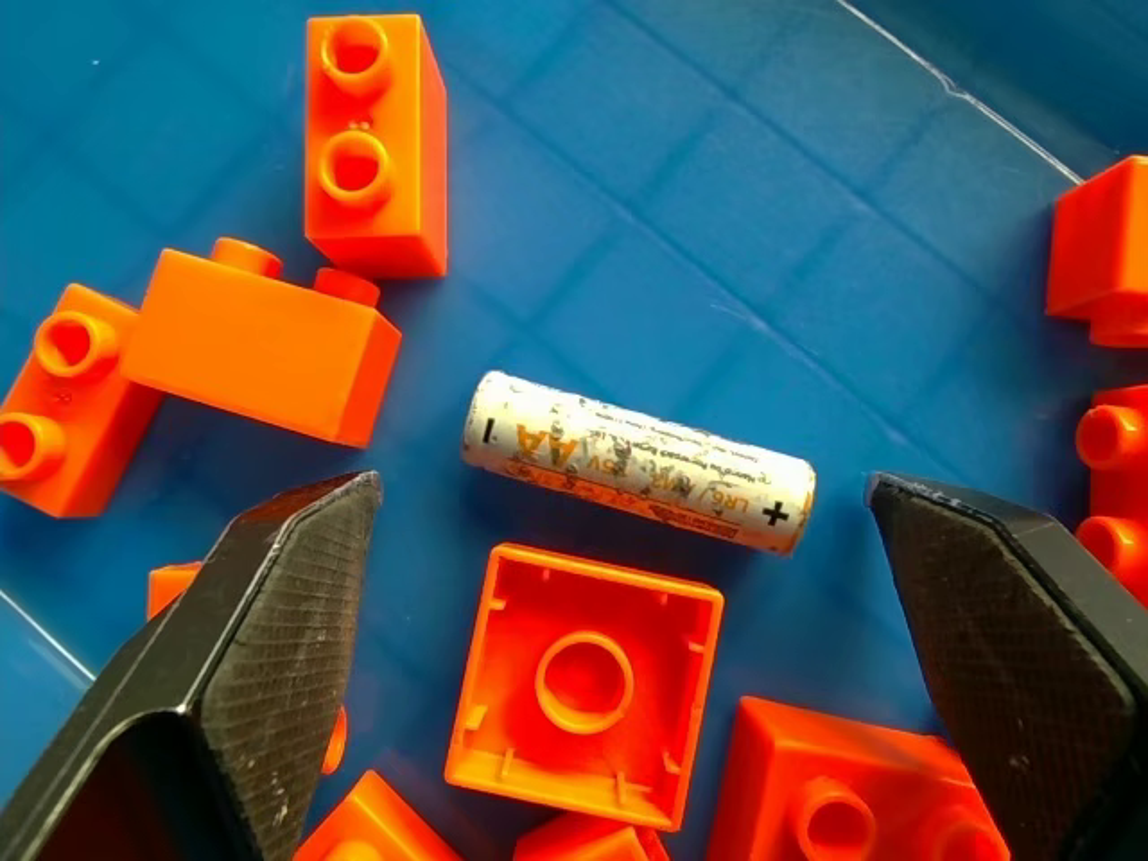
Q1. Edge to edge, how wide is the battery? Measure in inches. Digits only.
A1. 0.5

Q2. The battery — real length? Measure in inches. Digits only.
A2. 1.8

